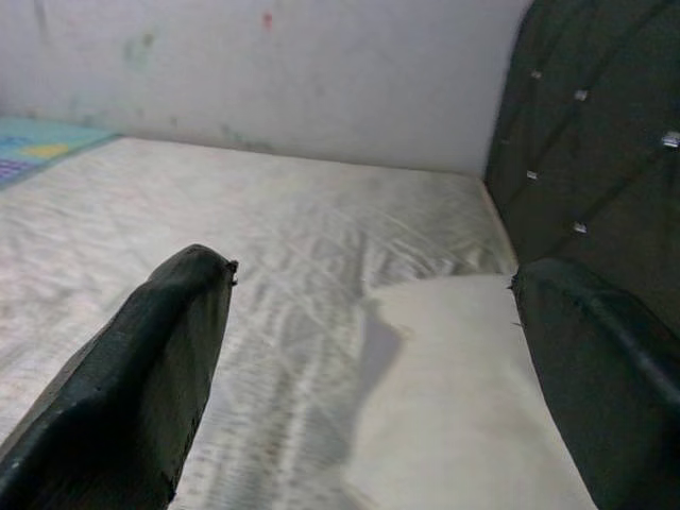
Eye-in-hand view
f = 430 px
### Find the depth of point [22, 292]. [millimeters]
About 724 millimeters from the camera.

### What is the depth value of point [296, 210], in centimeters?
Its depth is about 104.6 centimeters.

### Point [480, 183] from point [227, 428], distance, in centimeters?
roughly 98.1 centimeters

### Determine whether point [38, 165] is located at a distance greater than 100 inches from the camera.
No

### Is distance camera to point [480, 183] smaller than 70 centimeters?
No

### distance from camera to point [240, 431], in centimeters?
I'd say 52.7 centimeters.

